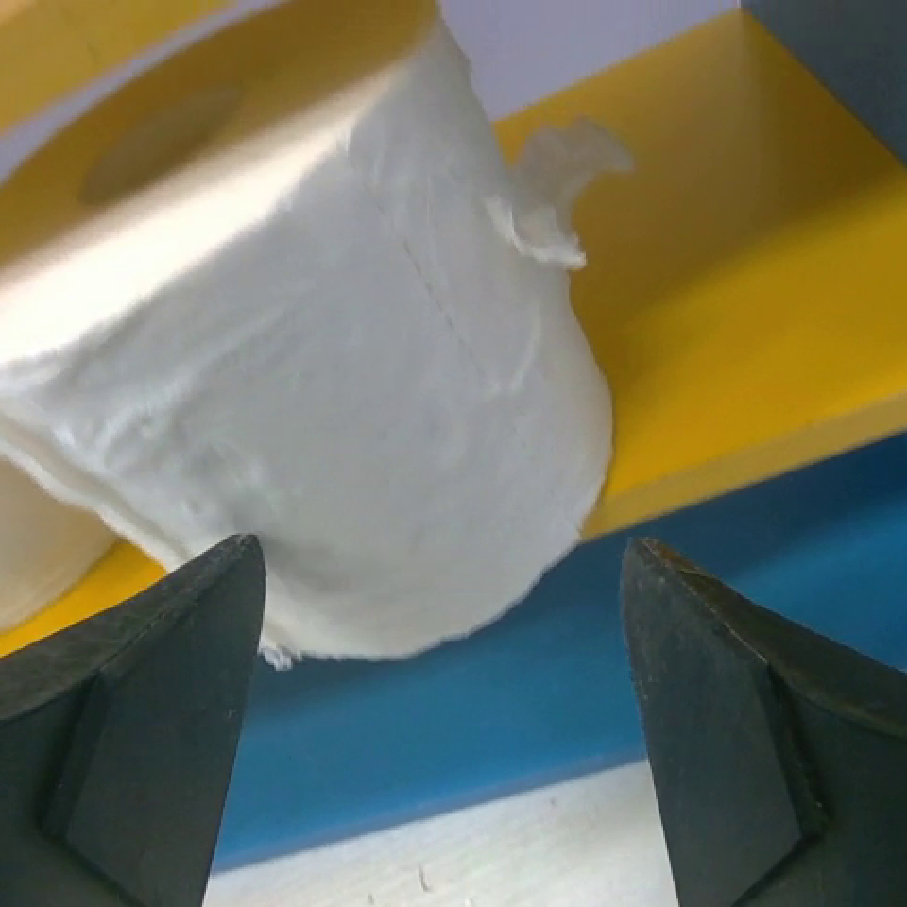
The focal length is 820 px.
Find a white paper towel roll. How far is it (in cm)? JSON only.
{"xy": [273, 358], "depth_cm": 12.2}
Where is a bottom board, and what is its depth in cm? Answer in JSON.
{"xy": [384, 745], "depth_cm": 32.2}
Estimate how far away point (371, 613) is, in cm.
16.8
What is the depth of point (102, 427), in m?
0.122
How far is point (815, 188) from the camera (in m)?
0.220
